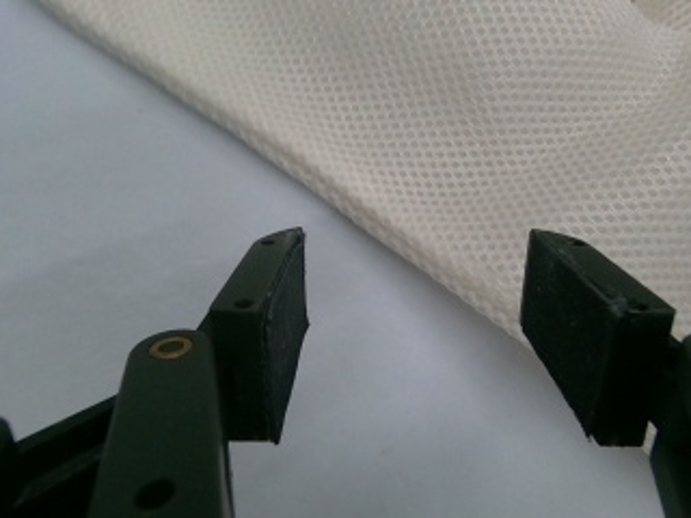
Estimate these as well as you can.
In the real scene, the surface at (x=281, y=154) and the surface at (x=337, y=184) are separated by 25mm, point to point.
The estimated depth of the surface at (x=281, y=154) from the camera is 182mm.
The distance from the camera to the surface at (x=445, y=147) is 183mm.
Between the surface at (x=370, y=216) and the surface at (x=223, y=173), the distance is 58mm.
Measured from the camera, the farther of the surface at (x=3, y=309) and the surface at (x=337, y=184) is the surface at (x=337, y=184).
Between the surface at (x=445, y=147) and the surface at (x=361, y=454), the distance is 118mm.
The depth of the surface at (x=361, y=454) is 157mm.
